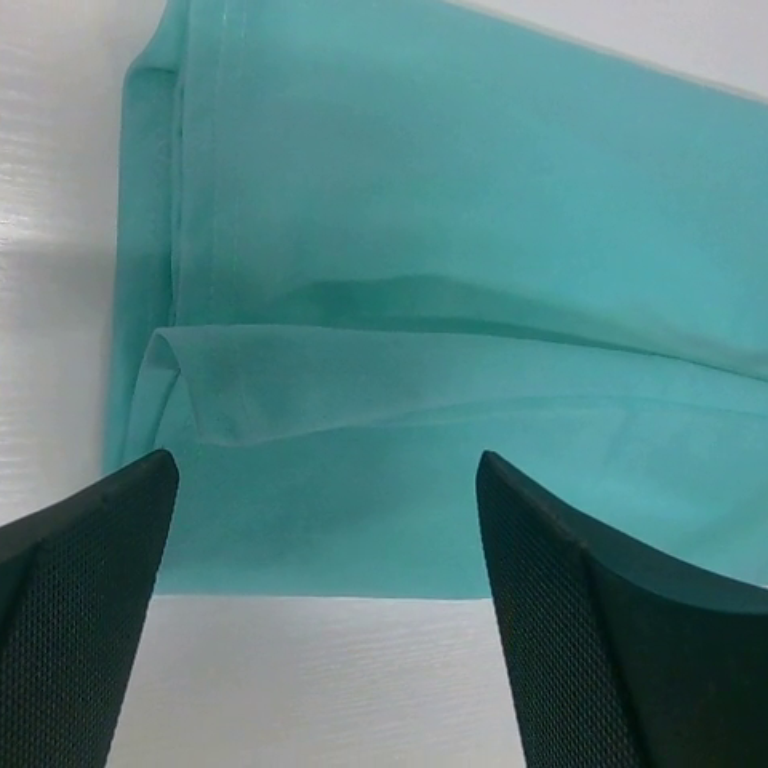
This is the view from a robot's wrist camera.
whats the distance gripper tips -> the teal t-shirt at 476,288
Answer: around 9.7 centimeters
